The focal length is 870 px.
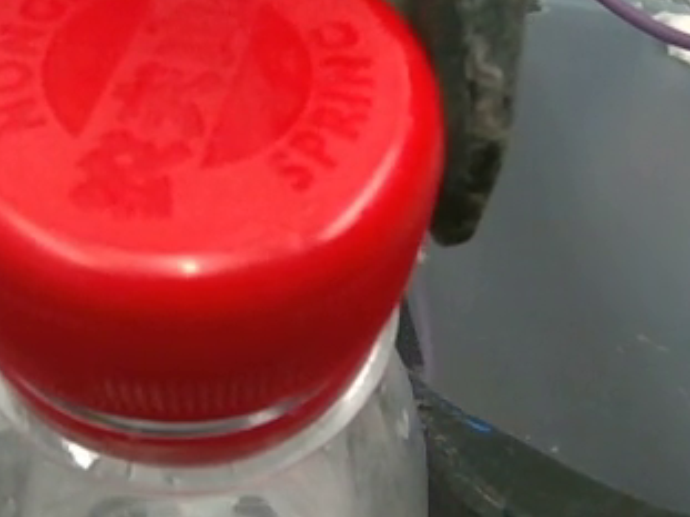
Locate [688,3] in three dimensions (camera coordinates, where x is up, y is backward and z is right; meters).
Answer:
(0.246, -0.896, 0.326)

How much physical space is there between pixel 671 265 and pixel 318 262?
0.640 meters

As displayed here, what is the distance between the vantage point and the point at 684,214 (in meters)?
0.692

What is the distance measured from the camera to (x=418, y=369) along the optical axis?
1.649 feet

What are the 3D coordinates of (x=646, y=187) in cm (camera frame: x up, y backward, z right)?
(5.3, -69.5, 22.2)

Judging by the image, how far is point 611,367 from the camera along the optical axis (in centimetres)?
56.6

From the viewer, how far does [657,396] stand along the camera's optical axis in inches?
22.30

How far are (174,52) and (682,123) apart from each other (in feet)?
2.539

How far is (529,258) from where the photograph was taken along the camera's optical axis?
598 millimetres

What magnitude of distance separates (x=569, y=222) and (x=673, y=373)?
12.0 cm

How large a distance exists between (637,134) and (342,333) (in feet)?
2.369

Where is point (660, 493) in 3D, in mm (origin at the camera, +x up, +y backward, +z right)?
(-131, -520, 172)

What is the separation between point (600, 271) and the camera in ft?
2.017

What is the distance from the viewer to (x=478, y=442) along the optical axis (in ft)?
0.323

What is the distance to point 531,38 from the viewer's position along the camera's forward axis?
76.1 cm

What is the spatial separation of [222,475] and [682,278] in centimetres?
62.1

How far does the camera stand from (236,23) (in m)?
0.056

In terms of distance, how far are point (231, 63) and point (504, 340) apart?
50.3 centimetres
